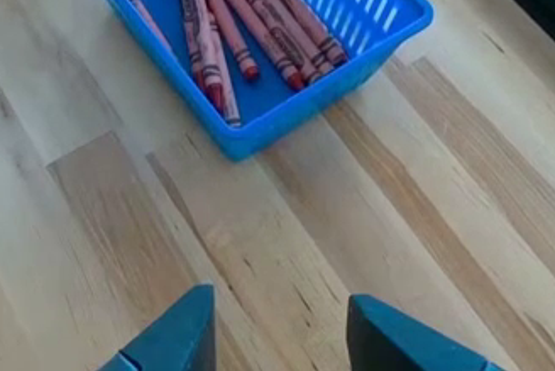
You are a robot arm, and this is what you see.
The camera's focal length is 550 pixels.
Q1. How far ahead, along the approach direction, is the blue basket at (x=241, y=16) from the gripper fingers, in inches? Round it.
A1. Close to 9 in.

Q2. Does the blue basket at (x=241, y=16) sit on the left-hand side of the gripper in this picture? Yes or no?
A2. Yes

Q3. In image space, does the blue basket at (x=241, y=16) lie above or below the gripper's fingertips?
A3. The blue basket at (x=241, y=16) appears above the gripper's fingertips in the shot.

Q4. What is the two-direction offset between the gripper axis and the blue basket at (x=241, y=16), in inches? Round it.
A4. You'd move 1 in left and 2 in up.

